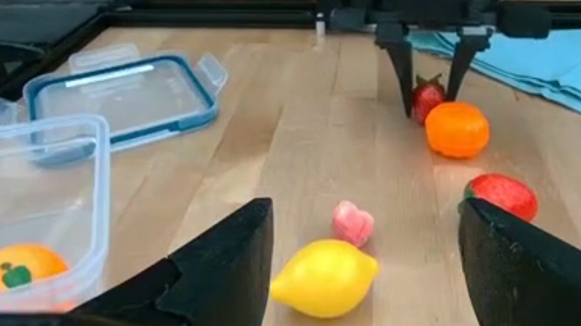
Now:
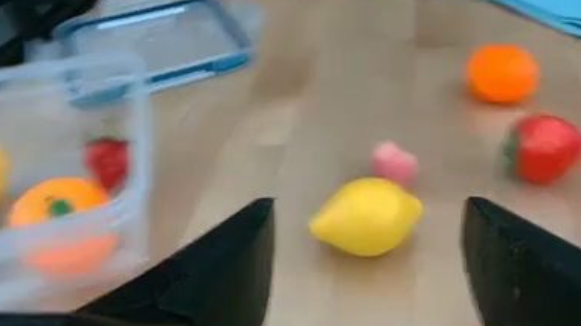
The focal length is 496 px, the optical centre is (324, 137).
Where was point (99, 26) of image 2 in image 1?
[68, 84]
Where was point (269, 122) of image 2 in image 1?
[233, 181]
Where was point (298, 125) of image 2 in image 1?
[261, 184]
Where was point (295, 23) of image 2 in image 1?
[261, 81]
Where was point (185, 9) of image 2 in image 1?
[153, 67]
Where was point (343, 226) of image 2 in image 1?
[303, 287]
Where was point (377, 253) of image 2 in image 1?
[335, 314]
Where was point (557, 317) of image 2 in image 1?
on the gripper
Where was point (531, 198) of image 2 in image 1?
hidden
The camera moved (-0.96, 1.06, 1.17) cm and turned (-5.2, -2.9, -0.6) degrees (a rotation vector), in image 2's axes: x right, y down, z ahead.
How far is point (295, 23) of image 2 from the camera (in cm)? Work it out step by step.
Same point in image 1: (261, 81)
Lens distortion: small
Without the rotation = (261, 81) rotated by (5.2, 2.9, 0.6) degrees = (286, 35)
Shift in y = 35 − 23 = 12 px
Pixels from centre = 35 − 137 = -102 px
Depth = (focal length × move down − pixels from centre × move ahead) ÷ shift = (496 × 1.06 − (-102) × 1.17) ÷ 12 = (525.76 − (-119.34)) ÷ 12 = 645.1 ÷ 12 = 53.8 cm
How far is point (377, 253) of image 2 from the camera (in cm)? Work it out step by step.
Same point in image 1: (335, 314)
Lens distortion: small
Without the rotation = (335, 314) rotated by (5.2, 2.9, 0.6) degrees = (358, 265)
Shift in x = 358 − 377 = -19 px
Pixels from centre = 358 − 324 = 34 px
Depth = (focal length × move right − pixels from centre × move ahead) ÷ shift = (496 × (-0.96) − 34 × 1.17) ÷ (-19) = (-476.16 − 39.78) ÷ (-19) = -515.94 ÷ (-19) = 27.2 cm
